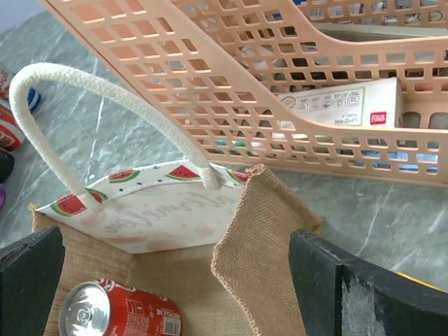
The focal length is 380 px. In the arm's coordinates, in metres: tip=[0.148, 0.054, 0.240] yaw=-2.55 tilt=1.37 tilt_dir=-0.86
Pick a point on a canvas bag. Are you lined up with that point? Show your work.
Canvas bag: at (231, 288)
Going straight down, the gripper lands at: (286, 292)
Error right in the picture ≈ -0.017 m
Error up in the picture ≈ -0.005 m
Picture right, in the arm's axes = (cos(yaw), sin(yaw)) = (cos(-2.55), sin(-2.55)) = (-0.830, -0.558)
Picture up, in the arm's axes = (-sin(yaw), cos(yaw)) = (0.558, -0.830)
Move = error right × picture right + error up × picture up = -0.017 × (-0.830, -0.558) + (-0.005) × (0.558, -0.830) = (0.011, 0.014) m
Goal = tip + move = (0.148, 0.054) + (0.011, 0.014) = (0.159, 0.068) m
Distance to move = √(0.011² + 0.014²) = 0.018 m
Lined up (within 0.02 m)? 0.018 < 0.02, so yes
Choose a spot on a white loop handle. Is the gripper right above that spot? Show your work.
White loop handle: at (39, 72)
Going straight down, the gripper lands at: (286, 292)
Error right in the picture ≈ -0.081 m
Error up in the picture ≈ 0.099 m
Picture right, in the arm's axes = (cos(yaw), sin(yaw)) = (cos(-2.55), sin(-2.55)) = (-0.830, -0.558)
Picture up, in the arm's axes = (-sin(yaw), cos(yaw)) = (0.558, -0.830)
Move = error right × picture right + error up × picture up = -0.081 × (-0.830, -0.558) + 0.099 × (0.558, -0.830) = (0.122, -0.037) m
Goal = tip + move = (0.148, 0.054) + (0.122, -0.037) = (0.270, 0.017) m
Distance to move = √(0.122² + (-0.037)²) = 0.127 m
Lined up (within 0.02 m)? 0.127 ≥ 0.02, so no
